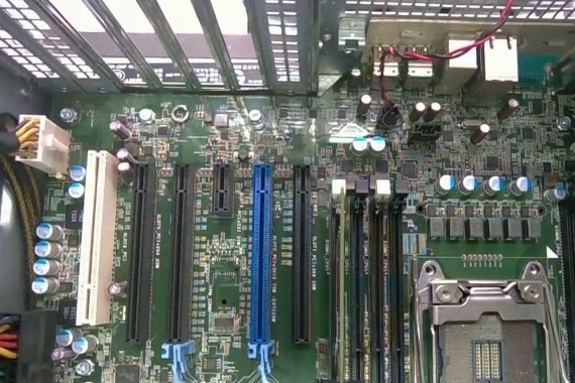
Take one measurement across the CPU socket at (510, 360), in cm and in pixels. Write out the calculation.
Actual size: about 7.9 cm
Edge pixels: (414, 359), (564, 362)
Size in the image = sqrt((564 - 414)^2 + (362 - 359)^2) = 150 px
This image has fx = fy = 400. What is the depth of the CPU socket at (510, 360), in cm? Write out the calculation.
Depth = focal length * actual size / size in the image = 400 * 7.9 / 150 = 21.1 cm
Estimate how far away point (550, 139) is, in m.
0.221
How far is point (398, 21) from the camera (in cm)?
18.7
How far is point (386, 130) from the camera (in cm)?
21.9
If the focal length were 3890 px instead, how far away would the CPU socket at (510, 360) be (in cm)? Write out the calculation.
Depth = focal length * actual size / size in the image = 3890 * 7.9 / 150 = 204.9 cm
